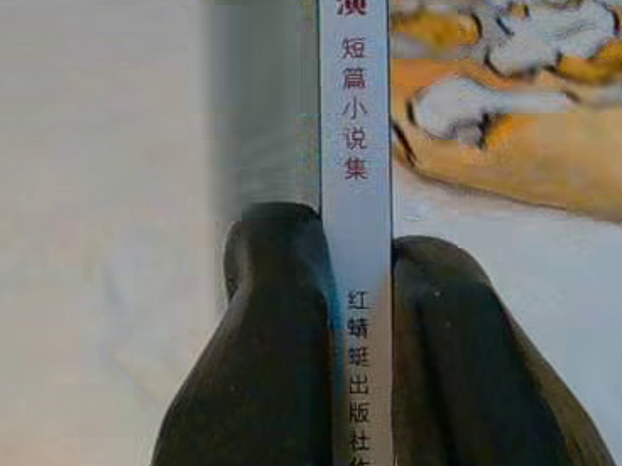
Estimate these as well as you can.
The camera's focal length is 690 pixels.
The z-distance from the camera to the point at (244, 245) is 89 mm.
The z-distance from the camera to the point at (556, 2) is 761 mm.
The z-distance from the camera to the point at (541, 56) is 615 mm.
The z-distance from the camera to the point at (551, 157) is 432 mm.
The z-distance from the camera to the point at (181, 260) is 403 mm.
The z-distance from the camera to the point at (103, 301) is 374 mm.
